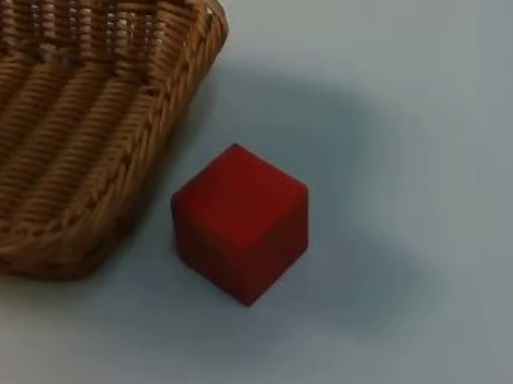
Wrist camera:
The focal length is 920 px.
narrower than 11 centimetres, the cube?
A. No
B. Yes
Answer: B
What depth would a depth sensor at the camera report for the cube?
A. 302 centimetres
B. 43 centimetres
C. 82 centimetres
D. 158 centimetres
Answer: B
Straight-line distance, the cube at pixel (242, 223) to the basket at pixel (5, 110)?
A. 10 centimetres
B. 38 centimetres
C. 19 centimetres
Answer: C
